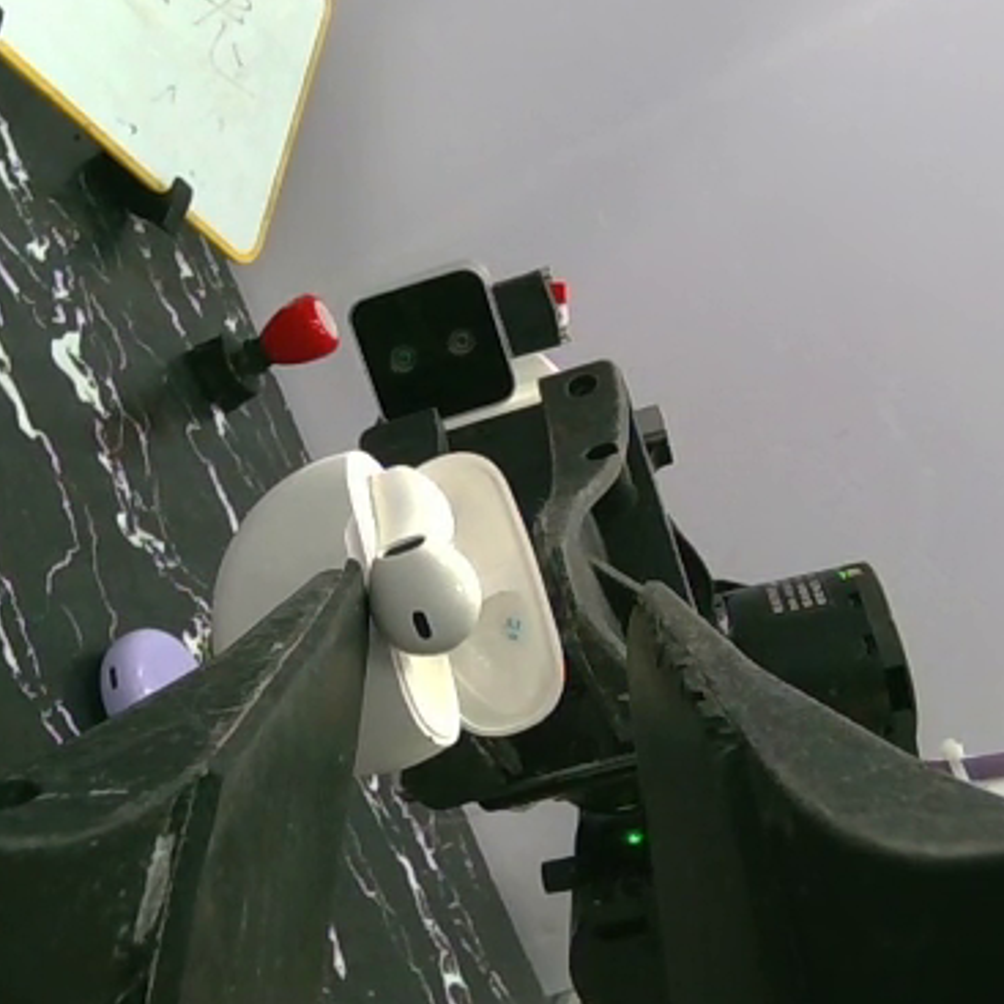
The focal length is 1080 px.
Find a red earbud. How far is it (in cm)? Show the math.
Position in the image: (299, 337)
Endpoints: (263, 351), (332, 317)
Size in the image = √((332 − 263)² + (351 − 317)²) = 77 px
True size ≈ 4.3 cm
Distance from the camera = focal length × true size ÷ size in the image = 1080 × 4.3 ÷ 77 = 60.3 cm
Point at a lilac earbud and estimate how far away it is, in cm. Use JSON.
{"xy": [143, 660], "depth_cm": 38.5}
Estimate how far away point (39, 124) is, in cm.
54.1
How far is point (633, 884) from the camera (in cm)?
31.4
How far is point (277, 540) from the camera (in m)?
0.163
